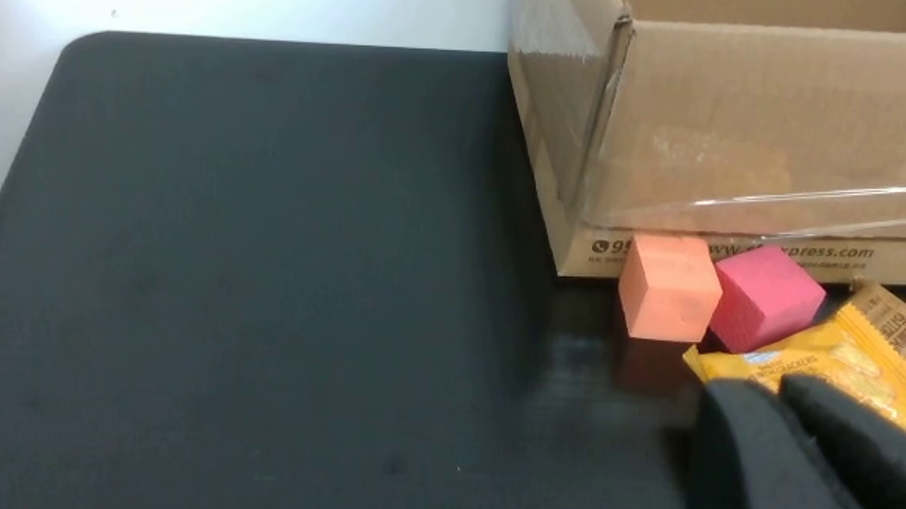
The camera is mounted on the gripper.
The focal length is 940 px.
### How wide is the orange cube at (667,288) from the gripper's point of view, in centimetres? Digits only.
4.9

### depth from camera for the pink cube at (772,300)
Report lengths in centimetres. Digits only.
43.9

